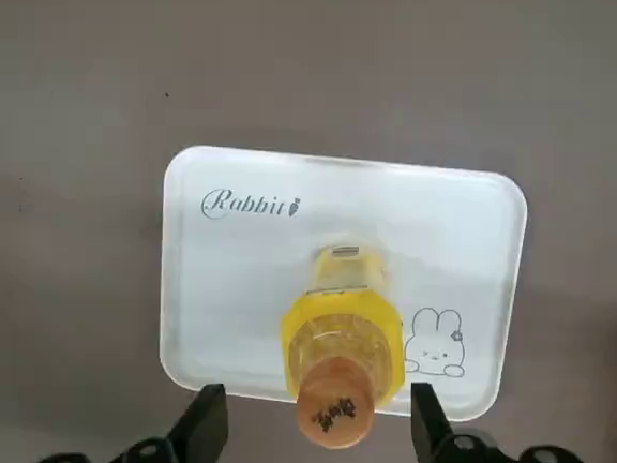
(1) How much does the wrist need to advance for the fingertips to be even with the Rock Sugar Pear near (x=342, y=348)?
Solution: 2 cm
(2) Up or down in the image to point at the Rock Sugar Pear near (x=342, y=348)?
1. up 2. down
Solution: 1. up
